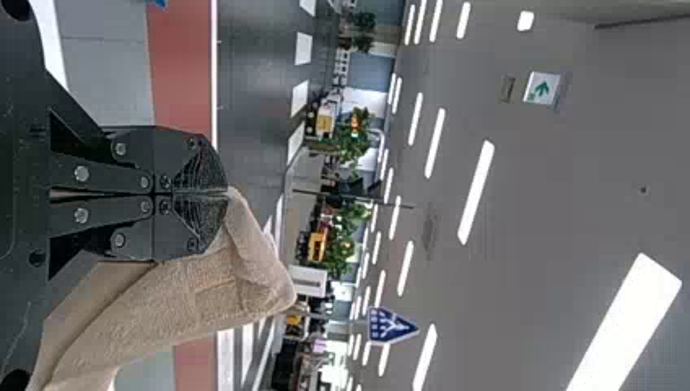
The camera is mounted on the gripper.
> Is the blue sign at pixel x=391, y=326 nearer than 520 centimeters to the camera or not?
Yes.
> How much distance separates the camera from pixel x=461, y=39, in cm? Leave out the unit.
560.5
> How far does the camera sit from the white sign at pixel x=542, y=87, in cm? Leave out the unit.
268.7
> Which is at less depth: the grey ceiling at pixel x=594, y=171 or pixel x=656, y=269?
pixel x=656, y=269
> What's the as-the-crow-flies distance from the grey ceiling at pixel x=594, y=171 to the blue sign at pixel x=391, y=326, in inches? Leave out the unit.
83.3
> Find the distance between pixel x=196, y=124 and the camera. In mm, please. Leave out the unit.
2544
